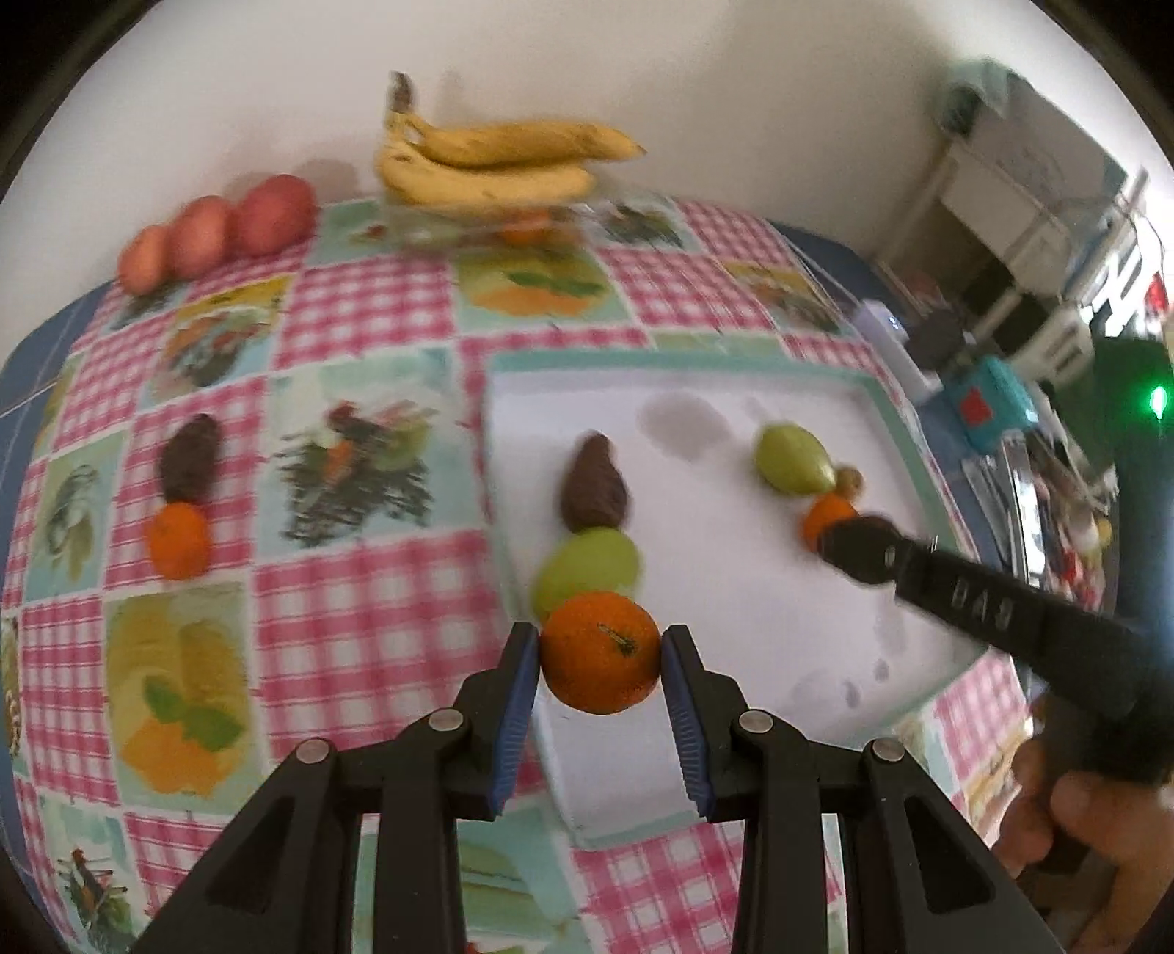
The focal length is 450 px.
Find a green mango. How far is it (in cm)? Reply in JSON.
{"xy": [596, 561], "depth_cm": 17.6}
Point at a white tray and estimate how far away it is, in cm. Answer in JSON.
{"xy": [821, 650], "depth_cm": 21.8}
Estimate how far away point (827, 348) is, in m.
0.334
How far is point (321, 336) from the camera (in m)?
0.235
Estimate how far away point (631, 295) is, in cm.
30.3
